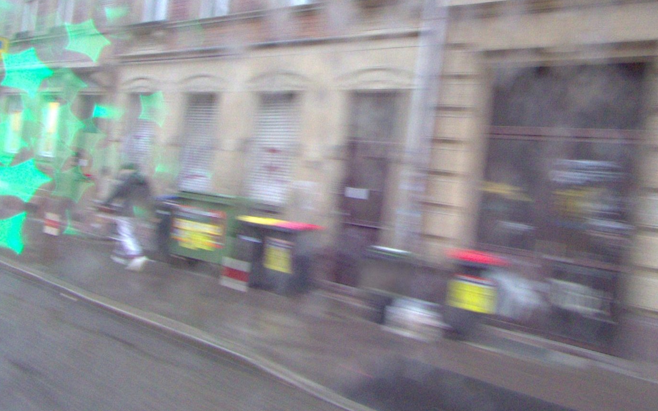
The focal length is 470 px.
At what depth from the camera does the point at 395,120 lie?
8608 mm

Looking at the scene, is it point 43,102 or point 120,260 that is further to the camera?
point 43,102

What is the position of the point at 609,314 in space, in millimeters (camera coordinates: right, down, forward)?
(3440, 1293, 5500)

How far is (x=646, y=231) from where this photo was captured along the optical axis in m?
5.13

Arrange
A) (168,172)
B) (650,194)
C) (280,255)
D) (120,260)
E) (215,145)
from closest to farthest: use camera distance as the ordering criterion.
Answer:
(650,194) → (280,255) → (120,260) → (215,145) → (168,172)

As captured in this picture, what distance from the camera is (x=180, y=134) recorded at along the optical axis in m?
9.86

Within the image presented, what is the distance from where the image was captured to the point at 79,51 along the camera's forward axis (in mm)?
12289

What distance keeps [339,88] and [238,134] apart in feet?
7.61

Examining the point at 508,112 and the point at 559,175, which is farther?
the point at 508,112

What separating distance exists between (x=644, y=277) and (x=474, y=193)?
7.62 ft

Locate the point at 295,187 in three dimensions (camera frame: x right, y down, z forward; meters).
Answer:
(-0.55, -0.29, 7.95)

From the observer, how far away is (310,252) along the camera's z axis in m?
7.23

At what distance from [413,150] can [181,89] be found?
549 centimetres

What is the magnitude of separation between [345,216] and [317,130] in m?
1.45

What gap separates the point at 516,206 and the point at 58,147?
37.1ft

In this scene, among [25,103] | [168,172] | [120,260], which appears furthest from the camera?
[25,103]

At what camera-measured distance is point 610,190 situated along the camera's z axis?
220 inches

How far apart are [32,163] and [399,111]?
10256 millimetres

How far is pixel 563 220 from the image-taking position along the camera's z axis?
5867 mm

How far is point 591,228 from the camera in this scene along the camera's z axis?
5.68 m

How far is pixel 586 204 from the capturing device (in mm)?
5724

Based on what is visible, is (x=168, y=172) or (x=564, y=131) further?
(x=168, y=172)

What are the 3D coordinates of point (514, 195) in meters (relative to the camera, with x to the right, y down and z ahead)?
(2.53, -0.14, 6.24)
